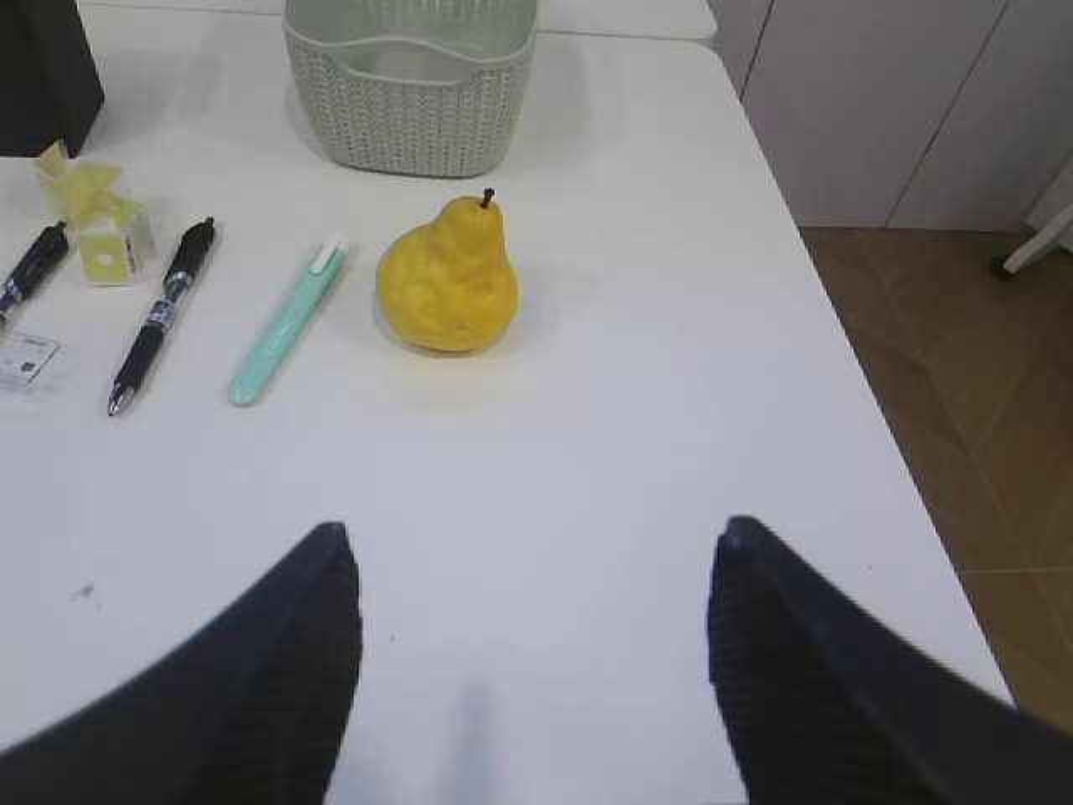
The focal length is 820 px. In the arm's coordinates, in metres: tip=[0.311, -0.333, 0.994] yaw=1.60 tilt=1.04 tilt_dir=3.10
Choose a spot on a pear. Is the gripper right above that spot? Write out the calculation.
Pear: pixel (448, 277)
Spot straight below the gripper: (453, 789)
Gap right in the picture ≈ -0.013 m
Gap up in the picture ≈ 0.221 m
Picture right, in the arm's axes = (cos(yaw), sin(yaw)) = (cos(1.60), sin(1.60)) = (-0.029, 1.000)
Picture up, in the arm's axes = (-sin(yaw), cos(yaw)) = (-1.000, -0.029)
Move = gap right × picture right + gap up × picture up = -0.013 × (-0.029, 1.000) + 0.221 × (-1.000, -0.029) = (-0.221, -0.019) m
New position = tip + move = (0.311, -0.333) + (-0.221, -0.019) = (0.090, -0.352) m
Length of the move = √((-0.221)² + (-0.019)²) = 0.222 m
Lined up (within 0.02 m)? 0.222 ≥ 0.02, so no
